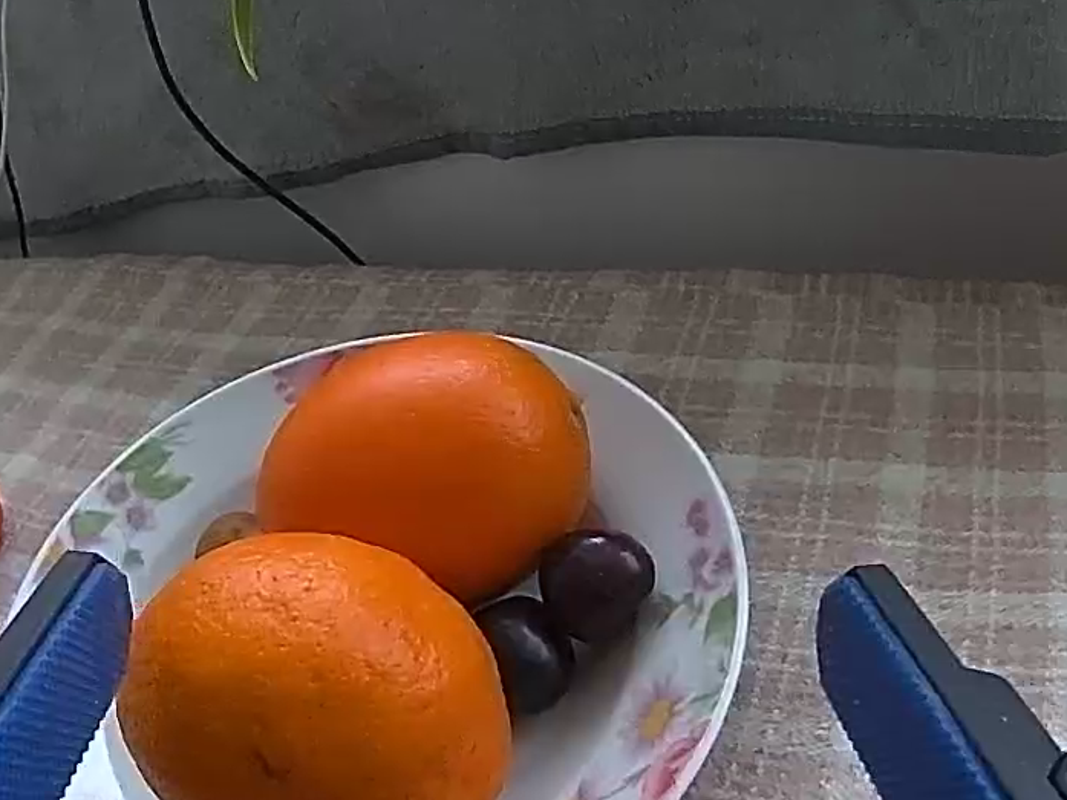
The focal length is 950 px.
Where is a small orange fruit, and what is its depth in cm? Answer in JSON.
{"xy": [311, 702], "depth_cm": 13.7}
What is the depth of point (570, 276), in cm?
33.6
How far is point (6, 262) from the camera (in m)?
0.452
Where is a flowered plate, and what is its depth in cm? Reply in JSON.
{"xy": [600, 765], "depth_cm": 16.5}
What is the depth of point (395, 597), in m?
0.153
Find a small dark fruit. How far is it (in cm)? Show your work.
Position in the image: (593, 578)
Endpoints: (556, 621), (636, 541)
Span in the image = √((636 − 556)² + (621 − 541)²) = 113 px
Actual span ≈ 2.4 cm
Distance = focal length × actual span / span in the image = 950 × 2.4 / 113 = 20.2 cm
